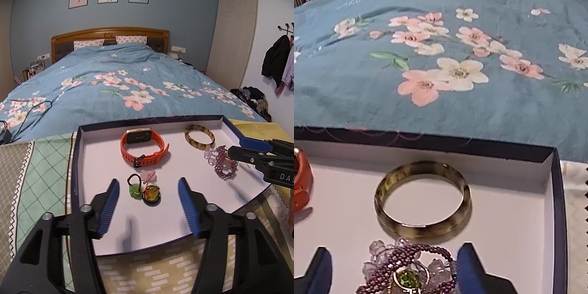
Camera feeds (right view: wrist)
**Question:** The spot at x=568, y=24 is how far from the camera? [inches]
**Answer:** roughly 32.3 in

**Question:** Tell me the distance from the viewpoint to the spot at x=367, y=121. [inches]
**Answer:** roughly 16.5 in

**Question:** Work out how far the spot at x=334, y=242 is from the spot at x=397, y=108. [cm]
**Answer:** roughly 26.8 cm

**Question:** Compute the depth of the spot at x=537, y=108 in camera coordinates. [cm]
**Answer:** roughly 41.8 cm

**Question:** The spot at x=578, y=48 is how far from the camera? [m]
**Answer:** roughly 0.680 m

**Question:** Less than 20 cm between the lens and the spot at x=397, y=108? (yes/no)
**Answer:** no

